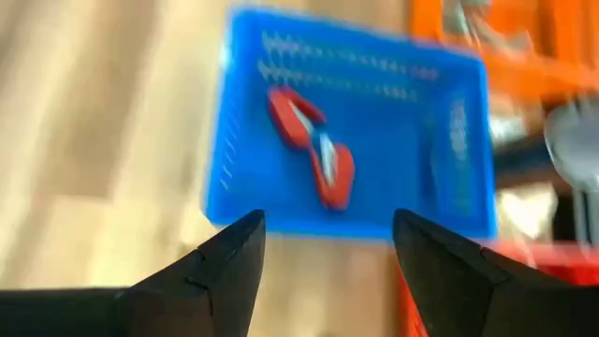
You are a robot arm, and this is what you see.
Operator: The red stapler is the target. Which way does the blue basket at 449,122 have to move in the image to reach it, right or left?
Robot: Left
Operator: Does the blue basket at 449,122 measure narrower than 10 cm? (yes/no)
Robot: No
